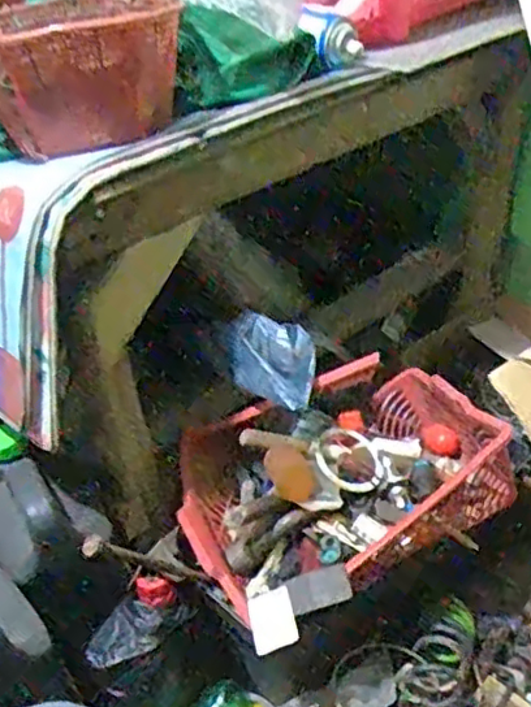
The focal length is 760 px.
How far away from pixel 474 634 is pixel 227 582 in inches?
11.19

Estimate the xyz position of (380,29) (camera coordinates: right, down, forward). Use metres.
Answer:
(0.120, -0.334, 0.818)

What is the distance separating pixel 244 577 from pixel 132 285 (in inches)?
12.20

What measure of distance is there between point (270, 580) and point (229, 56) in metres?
0.504

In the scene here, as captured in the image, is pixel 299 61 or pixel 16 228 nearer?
pixel 16 228

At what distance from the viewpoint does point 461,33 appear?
0.856m

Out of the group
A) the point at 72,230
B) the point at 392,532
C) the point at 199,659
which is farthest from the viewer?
the point at 199,659

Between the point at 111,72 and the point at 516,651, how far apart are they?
0.704 metres

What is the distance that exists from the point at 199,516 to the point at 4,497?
200 mm

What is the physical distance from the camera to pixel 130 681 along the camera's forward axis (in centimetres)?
74.9

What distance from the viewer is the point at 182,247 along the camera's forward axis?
2.385 ft

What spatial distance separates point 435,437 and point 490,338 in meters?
0.283

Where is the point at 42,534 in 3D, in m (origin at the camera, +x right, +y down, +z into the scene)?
(-0.212, 0.173, 0.714)

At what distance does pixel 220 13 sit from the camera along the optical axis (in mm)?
725

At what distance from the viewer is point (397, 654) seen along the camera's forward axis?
0.787m

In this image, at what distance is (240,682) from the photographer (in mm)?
800

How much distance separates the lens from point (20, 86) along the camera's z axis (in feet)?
2.100

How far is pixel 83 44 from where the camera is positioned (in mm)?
632

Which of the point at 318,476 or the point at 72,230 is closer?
the point at 72,230

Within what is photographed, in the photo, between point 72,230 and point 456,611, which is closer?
point 72,230

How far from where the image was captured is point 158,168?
2.209 ft

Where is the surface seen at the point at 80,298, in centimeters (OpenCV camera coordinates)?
(-16.1, -4.7, 67.5)

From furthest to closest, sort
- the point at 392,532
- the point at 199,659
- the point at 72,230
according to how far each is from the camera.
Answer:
the point at 199,659 → the point at 392,532 → the point at 72,230
